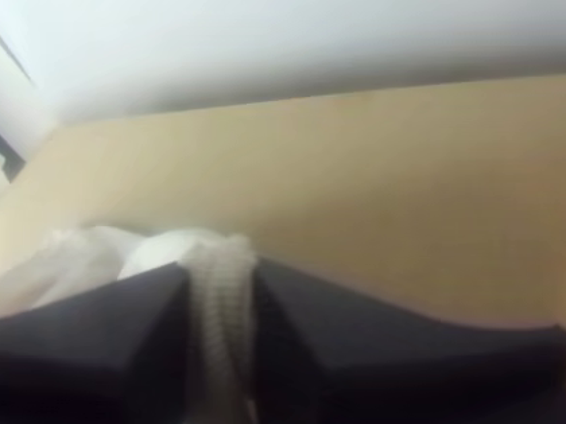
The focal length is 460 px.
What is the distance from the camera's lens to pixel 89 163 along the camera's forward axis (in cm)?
62.3

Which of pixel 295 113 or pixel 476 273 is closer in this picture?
pixel 476 273

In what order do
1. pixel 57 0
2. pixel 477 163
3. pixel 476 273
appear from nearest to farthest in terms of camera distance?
pixel 476 273 < pixel 477 163 < pixel 57 0

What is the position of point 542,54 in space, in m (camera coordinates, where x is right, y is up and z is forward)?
(0.364, 0.200, 0.538)

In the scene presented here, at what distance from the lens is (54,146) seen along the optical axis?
2.367 ft

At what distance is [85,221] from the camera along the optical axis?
532mm

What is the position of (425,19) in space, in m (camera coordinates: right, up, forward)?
(0.199, 0.252, 0.567)

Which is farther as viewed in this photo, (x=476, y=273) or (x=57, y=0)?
(x=57, y=0)

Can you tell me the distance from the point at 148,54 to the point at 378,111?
1.844ft

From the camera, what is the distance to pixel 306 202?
404 millimetres

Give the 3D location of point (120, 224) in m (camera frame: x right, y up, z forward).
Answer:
(-0.182, -0.016, 0.501)

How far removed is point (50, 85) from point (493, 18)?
104.2 centimetres

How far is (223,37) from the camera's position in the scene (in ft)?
2.38

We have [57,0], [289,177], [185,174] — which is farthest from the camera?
[57,0]

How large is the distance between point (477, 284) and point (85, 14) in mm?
833

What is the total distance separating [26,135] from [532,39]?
1.51m

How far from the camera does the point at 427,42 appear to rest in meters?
0.60

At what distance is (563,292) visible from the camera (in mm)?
256

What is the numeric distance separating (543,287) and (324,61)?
52.9 cm

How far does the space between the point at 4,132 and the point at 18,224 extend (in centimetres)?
111.5

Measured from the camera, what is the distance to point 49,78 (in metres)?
1.04

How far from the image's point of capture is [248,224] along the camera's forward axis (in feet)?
1.37

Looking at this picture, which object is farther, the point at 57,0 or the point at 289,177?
the point at 57,0
